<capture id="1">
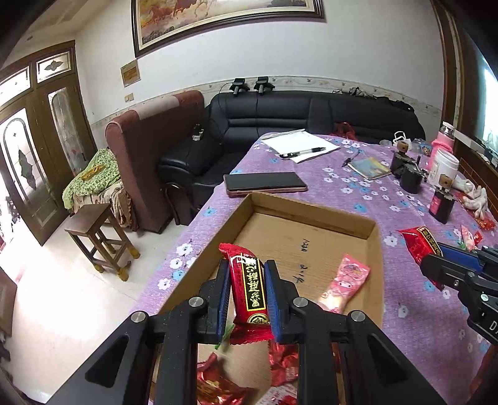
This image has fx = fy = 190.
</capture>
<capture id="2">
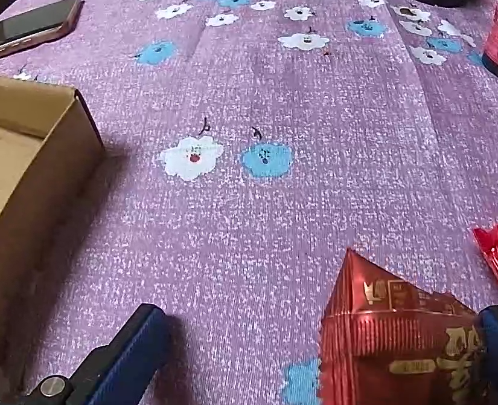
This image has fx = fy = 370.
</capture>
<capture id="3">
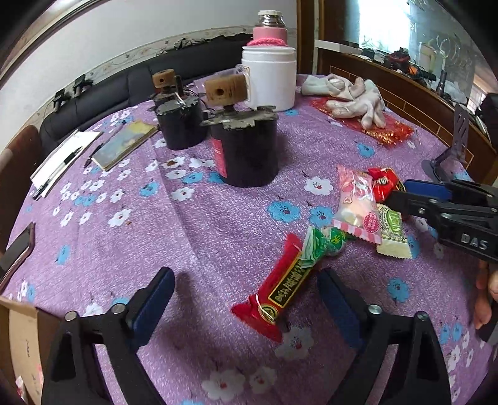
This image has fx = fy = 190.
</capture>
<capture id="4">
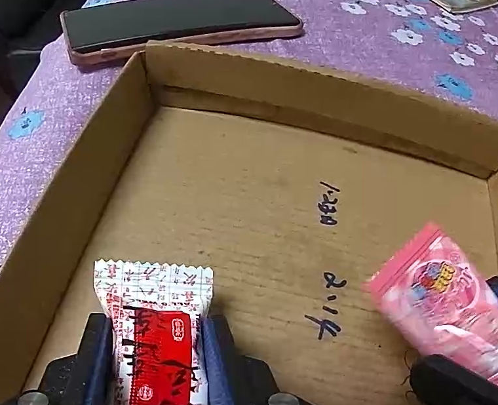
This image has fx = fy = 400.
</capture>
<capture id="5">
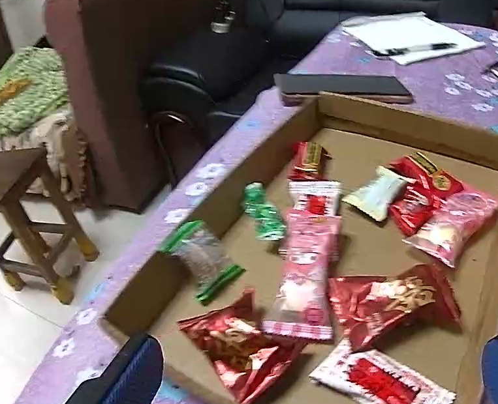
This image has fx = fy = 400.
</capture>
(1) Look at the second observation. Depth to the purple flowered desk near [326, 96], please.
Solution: 16.6 cm
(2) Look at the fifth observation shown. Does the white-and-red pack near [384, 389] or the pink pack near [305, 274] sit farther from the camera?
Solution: The pink pack
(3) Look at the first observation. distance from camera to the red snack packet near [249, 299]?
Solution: 10.2 cm
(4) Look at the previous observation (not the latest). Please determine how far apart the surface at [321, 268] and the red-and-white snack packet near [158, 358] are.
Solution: 8.3 cm
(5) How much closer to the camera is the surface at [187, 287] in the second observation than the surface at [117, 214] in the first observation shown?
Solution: 116.1 cm
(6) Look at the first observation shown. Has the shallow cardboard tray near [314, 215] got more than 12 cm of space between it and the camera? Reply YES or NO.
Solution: YES
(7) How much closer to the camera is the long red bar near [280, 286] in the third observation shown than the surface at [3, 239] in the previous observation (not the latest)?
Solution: 5.5 cm
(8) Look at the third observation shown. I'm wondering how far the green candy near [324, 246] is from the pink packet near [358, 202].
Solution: 4.7 cm
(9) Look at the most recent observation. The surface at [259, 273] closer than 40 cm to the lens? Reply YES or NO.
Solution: YES
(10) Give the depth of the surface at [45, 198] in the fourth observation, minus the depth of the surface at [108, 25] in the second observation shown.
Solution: -10.8 cm
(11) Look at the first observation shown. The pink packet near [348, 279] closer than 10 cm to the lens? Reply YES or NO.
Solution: NO
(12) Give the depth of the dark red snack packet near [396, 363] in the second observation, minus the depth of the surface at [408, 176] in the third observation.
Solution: -8.7 cm
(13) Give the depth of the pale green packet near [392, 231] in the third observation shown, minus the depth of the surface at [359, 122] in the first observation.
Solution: -101.1 cm
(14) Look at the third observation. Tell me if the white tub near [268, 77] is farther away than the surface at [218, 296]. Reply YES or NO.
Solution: YES
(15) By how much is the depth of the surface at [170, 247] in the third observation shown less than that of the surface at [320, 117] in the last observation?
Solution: 26.8 cm
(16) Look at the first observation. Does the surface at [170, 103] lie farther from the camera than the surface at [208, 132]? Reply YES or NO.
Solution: NO
